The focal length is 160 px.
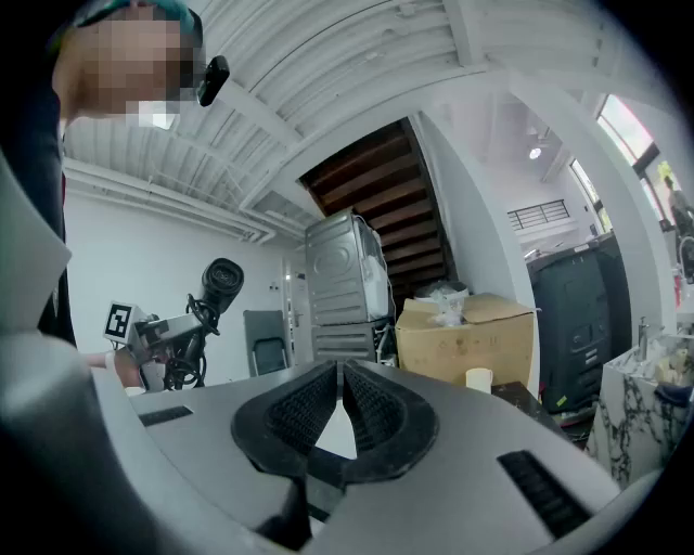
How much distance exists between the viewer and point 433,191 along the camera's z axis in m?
1.600

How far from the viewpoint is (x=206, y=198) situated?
1698 millimetres

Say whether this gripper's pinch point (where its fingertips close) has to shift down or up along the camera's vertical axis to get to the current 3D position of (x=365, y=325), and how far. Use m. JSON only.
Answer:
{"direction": "down", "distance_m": 0.244}

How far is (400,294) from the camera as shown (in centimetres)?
256.6

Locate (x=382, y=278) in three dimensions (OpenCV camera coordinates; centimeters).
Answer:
(28.1, -0.2, 123.0)

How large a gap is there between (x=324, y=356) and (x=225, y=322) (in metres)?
1.535

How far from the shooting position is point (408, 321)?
0.780 metres

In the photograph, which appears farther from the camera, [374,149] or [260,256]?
[260,256]

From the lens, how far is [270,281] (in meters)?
2.567

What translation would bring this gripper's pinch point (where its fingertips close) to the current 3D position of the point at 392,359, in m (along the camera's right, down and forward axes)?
(0.194, 0.274, 0.500)

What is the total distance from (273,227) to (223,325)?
154.4 cm

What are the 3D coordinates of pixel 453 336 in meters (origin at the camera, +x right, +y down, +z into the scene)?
(0.391, 0.210, 0.509)

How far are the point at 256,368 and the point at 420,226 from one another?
9.067ft

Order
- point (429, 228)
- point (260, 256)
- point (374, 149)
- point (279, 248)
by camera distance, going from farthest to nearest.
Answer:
point (279, 248) > point (260, 256) > point (429, 228) > point (374, 149)

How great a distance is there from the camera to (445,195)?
4.979ft

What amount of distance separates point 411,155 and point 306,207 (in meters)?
1.384

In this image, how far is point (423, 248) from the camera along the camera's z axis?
6.862ft

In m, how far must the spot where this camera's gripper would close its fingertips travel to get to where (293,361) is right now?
2.760

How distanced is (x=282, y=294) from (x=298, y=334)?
0.742 m

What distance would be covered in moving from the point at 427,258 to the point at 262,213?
237.5 centimetres

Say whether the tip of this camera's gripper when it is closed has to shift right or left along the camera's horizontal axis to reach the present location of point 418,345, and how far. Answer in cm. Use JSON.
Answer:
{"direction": "right", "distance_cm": 29.4}

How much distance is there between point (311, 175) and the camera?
1.719m

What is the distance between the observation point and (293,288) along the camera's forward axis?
2.818 metres

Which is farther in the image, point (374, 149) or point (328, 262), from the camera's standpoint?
point (374, 149)

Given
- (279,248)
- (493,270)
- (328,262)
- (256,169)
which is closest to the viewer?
(493,270)

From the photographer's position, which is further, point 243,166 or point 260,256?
point 260,256

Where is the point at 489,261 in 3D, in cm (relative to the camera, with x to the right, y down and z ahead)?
(89.7, -10.4, 82.2)
